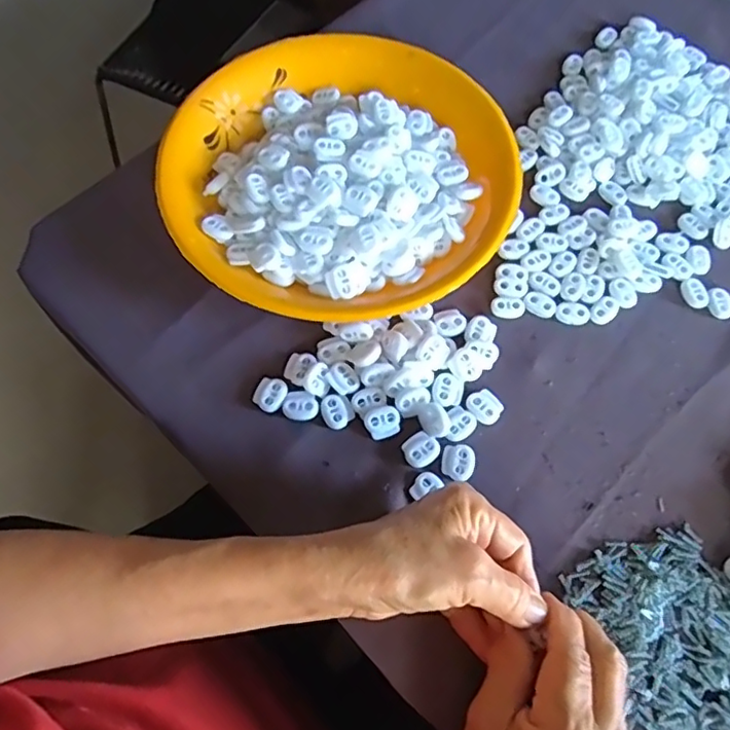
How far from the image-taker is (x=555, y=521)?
0.354m

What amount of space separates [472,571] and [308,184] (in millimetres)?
261

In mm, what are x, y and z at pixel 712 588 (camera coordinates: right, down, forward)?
(195, 125, 334)

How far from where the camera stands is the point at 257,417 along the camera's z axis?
1.229 ft

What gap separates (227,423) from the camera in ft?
1.222

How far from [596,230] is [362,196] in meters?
0.173

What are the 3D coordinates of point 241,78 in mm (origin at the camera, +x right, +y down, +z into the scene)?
(-93, -216, 450)

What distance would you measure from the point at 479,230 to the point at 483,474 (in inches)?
6.47

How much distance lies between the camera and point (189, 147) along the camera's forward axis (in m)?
0.426

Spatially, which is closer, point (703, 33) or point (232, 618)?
point (232, 618)

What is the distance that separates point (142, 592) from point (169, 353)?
0.165 m

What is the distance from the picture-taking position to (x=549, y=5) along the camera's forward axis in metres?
0.535

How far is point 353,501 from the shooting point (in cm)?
35.0

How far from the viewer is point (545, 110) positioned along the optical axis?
0.478 metres

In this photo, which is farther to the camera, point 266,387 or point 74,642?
point 266,387

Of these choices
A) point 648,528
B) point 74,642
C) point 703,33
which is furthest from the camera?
point 703,33

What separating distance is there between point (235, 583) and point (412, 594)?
0.081m

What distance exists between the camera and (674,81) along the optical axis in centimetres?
48.0

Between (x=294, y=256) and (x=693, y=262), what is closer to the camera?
(x=294, y=256)

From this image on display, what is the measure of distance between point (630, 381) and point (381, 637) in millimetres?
225

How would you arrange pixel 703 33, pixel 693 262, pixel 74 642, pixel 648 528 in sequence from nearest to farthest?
pixel 74 642 → pixel 648 528 → pixel 693 262 → pixel 703 33

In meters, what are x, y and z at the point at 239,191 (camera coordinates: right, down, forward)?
(-0.087, -0.120, 0.414)

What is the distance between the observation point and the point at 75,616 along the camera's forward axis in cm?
27.3
